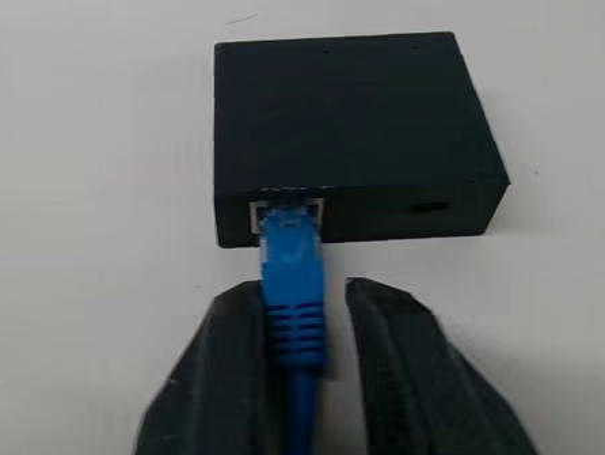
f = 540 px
Point to a small black box. It may not be in the frame, in which case answer "not visible".
Answer: (353, 128)
What's the as-the-crow-flies distance from the spot at pixel (280, 375) to the spot at pixel (316, 249)? (Unit: centimeters)
Answer: 2.2
Depth to the spot at pixel (209, 397), please. (Unit: centimeters)
Answer: 6.3
